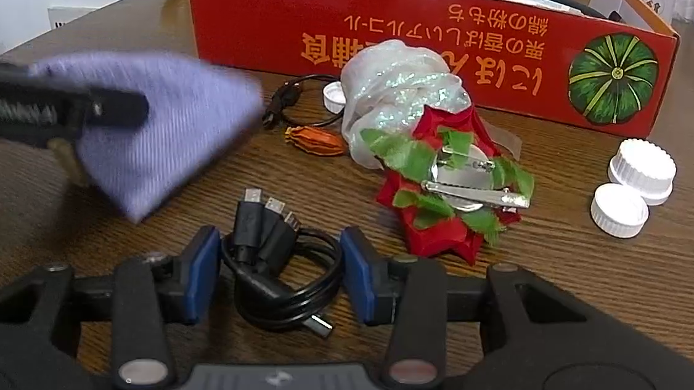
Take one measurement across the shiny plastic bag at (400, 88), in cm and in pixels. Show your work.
Real size: about 5.7 cm
Opposite edges: (342, 128), (443, 59)
Size in the image = sqrt((443 - 342)^2 + (128 - 59)^2) = 122 px
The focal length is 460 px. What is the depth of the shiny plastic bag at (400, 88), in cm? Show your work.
Distance from the camera = focal length * real size / size in the image = 460 * 5.7 / 122 = 21.5 cm
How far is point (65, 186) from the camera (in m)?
0.219
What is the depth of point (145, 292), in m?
0.079
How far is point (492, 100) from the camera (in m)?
0.259
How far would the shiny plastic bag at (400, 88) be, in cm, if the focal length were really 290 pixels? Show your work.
Distance from the camera = focal length * real size / size in the image = 290 * 5.7 / 122 = 13.5 cm
